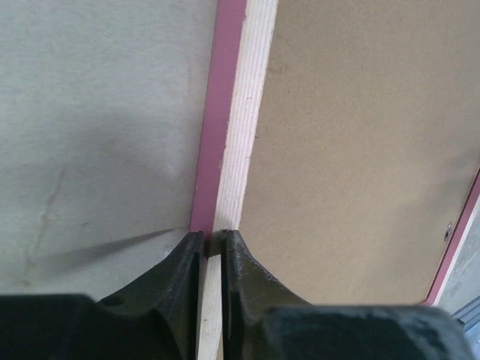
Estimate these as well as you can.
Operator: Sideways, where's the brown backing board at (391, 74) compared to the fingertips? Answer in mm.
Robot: Around 107 mm right.
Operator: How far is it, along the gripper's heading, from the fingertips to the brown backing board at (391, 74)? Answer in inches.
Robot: 4.0 in along the approach axis.
